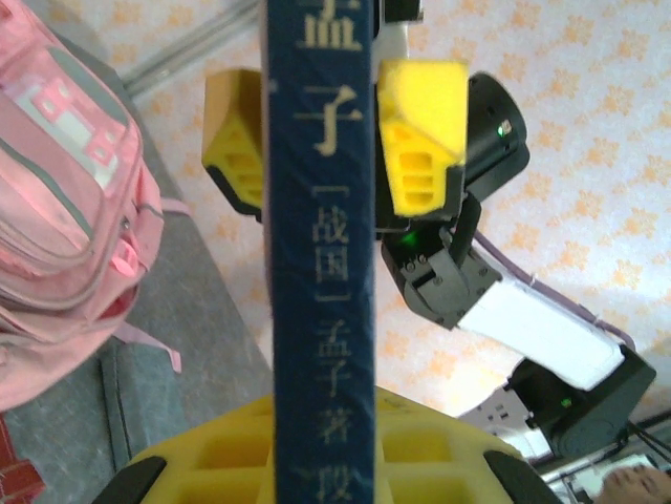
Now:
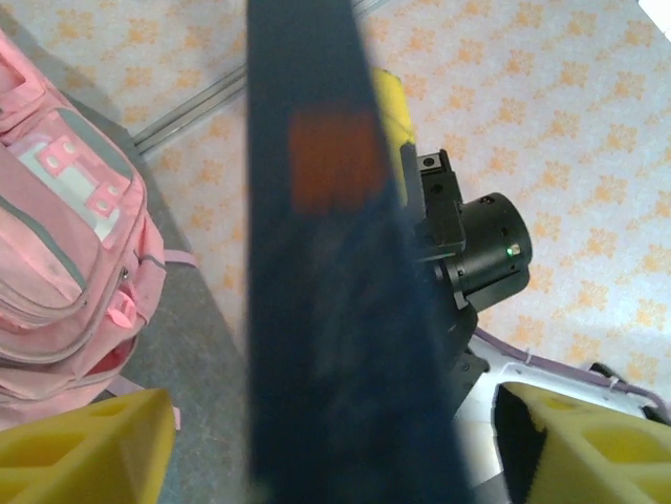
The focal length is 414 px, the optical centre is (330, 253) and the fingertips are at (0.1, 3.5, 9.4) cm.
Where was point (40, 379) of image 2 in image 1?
[56, 323]
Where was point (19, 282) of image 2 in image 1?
[31, 231]
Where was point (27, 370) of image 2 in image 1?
[44, 314]
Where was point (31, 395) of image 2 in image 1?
[49, 338]
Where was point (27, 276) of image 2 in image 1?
[38, 225]
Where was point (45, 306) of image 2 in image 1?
[57, 254]
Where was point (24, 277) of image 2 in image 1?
[36, 226]
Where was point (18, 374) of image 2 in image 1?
[36, 318]
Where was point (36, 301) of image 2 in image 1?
[48, 250]
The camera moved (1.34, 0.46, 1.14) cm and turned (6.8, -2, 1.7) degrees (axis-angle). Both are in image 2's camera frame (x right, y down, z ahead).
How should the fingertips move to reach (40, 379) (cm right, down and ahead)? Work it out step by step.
In image 1: (56, 323)
Lens distortion: small
Corrected for the turn = (56, 323) rotated by (-6.8, 2, -1.7) degrees = (72, 381)
Parallax in x = 72 - 40 = 32 px
Pixels from centre = 72 - 330 = -258 px
Depth = (focal length · move right - pixels from centre · move ahead) / parallax = (414 · 1.34 - (-258) · 1.14) / 32 = (554.76 - (-294.12)) / 32 = 848.88 / 32 = 26.5 cm
Right of the camera ≈ -18.8 cm
Down from the camera ≈ 8.2 cm
Offset = (right, down, depth) - fingertips = (-18.8, 8.2, 26.5) - (0.1, 3.5, 9.4) = (-18.9, 4.7, 17.1) cm
If I closed now, would that point be between the fingertips? no
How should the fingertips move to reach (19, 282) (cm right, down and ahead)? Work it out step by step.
In image 1: (31, 231)
Lens distortion: small
Corrected for the turn = (31, 231) rotated by (-6.8, 2, -1.7) degrees = (52, 289)
Parallax in x = 52 - 19 = 33 px
Pixels from centre = 52 - 330 = -278 px
Depth = (focal length · move right - pixels from centre · move ahead) / parallax = (414 · 1.34 - (-278) · 1.14) / 33 = (554.76 - (-316.92)) / 33 = 871.68 / 33 = 26.4 cm
Right of the camera ≈ -20.1 cm
Down from the camera ≈ 1.9 cm
Offset = (right, down, depth) - fingertips = (-20.1, 1.9, 26.4) - (0.1, 3.5, 9.4) = (-20.2, -1.6, 17.0) cm
If I closed now, would that point be between the fingertips? no
